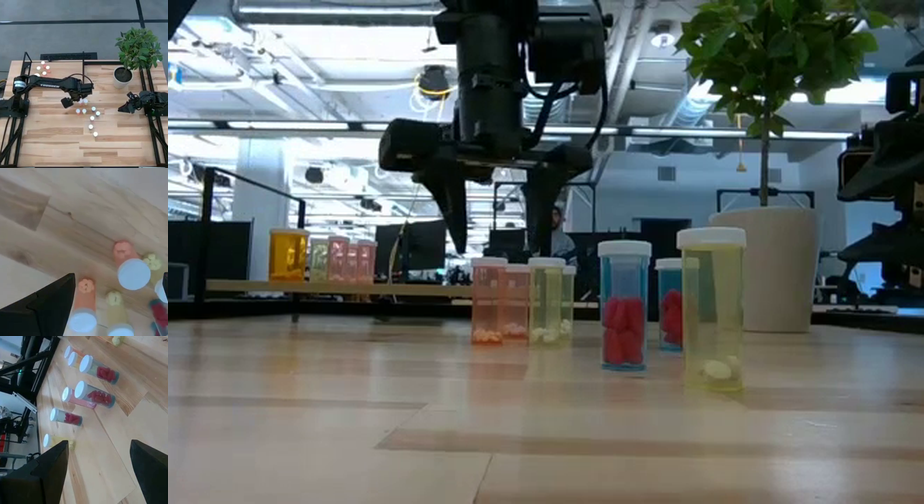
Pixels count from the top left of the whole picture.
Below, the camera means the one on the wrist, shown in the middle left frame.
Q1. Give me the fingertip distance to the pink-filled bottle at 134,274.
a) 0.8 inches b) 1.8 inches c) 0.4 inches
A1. a)

